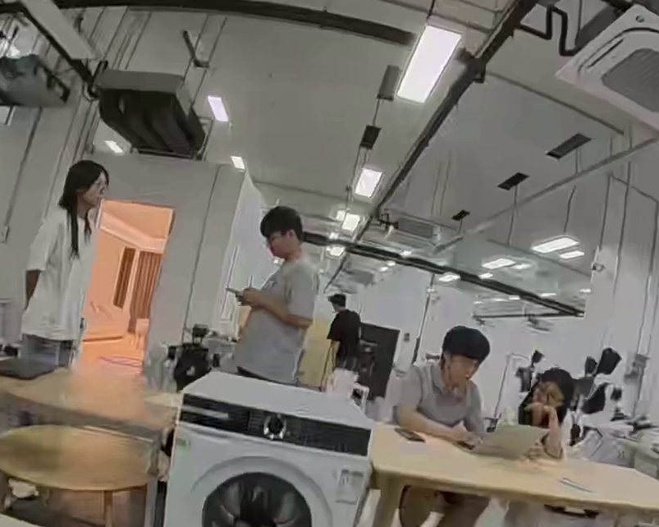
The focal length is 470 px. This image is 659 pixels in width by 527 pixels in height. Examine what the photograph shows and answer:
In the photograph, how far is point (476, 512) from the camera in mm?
1866

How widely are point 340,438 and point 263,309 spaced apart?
1.101 metres

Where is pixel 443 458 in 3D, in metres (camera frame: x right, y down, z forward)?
(0.412, 0.681, 1.523)

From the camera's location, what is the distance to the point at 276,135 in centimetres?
866.0

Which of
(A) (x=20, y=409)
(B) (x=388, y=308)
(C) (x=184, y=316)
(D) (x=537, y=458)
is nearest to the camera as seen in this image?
(A) (x=20, y=409)

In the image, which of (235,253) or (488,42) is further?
(235,253)

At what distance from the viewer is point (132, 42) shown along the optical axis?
5.868 m

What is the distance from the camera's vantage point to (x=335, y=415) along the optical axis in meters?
1.365

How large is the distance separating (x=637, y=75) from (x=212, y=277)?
528.8 centimetres

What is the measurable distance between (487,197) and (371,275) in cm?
285.2

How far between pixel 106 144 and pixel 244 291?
538.9cm

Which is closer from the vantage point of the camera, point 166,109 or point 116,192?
point 166,109

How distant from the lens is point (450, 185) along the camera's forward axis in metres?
8.983

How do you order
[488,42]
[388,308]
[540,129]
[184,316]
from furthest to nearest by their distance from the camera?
[388,308] → [540,129] → [184,316] → [488,42]

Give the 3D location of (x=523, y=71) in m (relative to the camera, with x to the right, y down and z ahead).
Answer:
(2.468, -2.704, 5.730)

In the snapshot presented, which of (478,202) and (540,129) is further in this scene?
(478,202)

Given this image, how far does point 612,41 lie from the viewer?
245.6cm

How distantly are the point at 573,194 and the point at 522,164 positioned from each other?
1.483 meters

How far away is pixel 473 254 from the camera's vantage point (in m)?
8.703

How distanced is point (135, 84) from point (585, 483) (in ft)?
17.989

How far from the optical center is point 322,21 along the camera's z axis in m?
3.721

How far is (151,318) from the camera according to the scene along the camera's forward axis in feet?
19.826

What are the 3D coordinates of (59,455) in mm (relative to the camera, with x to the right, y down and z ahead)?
(-1084, 679, 1534)
